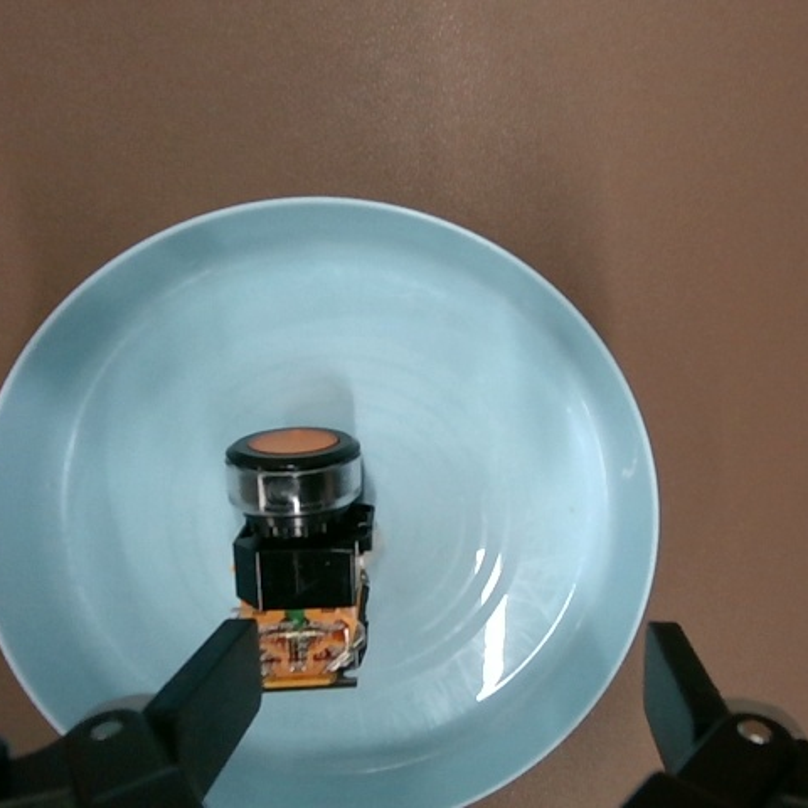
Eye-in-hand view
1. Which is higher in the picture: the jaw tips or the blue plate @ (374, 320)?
the blue plate @ (374, 320)
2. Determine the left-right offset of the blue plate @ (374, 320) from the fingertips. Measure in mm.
24 to the left
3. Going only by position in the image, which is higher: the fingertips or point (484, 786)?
the fingertips
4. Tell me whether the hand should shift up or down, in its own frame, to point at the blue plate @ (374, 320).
up
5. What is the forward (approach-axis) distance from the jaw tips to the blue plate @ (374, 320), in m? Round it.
0.03
